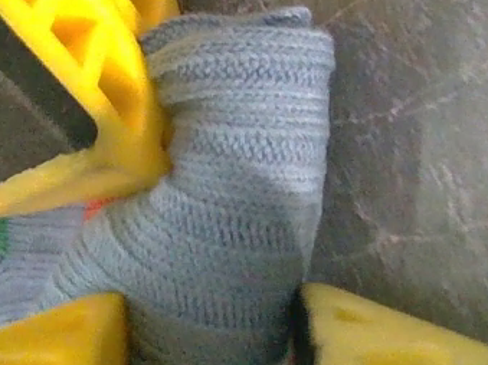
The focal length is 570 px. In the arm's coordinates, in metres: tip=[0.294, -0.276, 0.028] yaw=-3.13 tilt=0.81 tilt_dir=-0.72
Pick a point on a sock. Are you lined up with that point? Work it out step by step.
Sock: pixel (205, 252)
Going straight down, the gripper lands at: (216, 315)
Gap right in the image ≈ 0.004 m
Gap up in the image ≈ 0.012 m
Image right, in the arm's axes = (cos(yaw), sin(yaw)) = (cos(-3.13), sin(-3.13)) = (-1.000, -0.012)
Image up, in the arm's axes = (-sin(yaw), cos(yaw)) = (0.012, -1.000)
Move = gap right * image right + gap up * image up = 0.004 * (-1.000, -0.012) + 0.012 * (0.012, -1.000) = (-0.004, -0.012) m
Target = tip + move = (0.294, -0.276) + (-0.004, -0.012) = (0.290, -0.288) m
Length of the move = sqrt((-0.004)^2 + (-0.012)^2) = 0.013 m
Lined up (within 0.02 m)? 0.013 < 0.02, so yes
